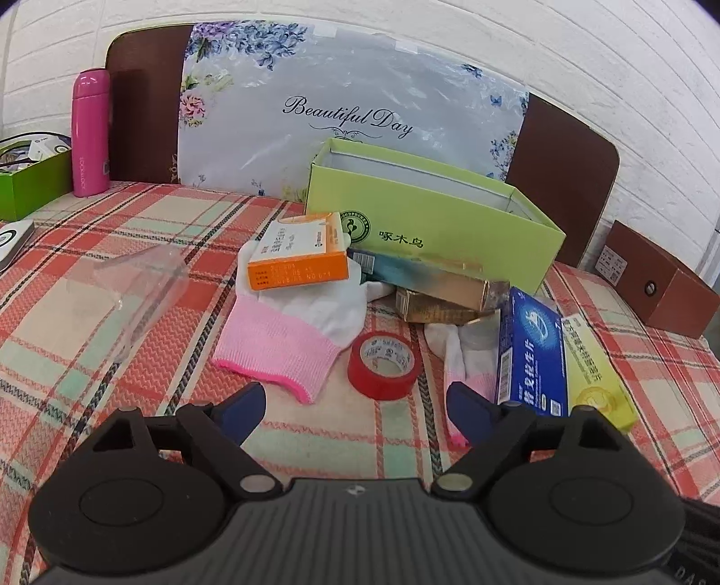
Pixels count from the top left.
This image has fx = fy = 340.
### Give the depth of the red tape roll relative to the camera. Answer in centimeters. Roughly is fine.
21

### Before I pick it up, is the red tape roll wider than 3 cm? Yes or no?
Yes

### camera to the blue medicine box at column 531, row 364 distance pls
Answer in centimeters. Roughly is fine.
20

### distance from the green box at column 401, row 204 to the blue medicine box at column 531, row 364, in centimeters? Roughly is fine.
18

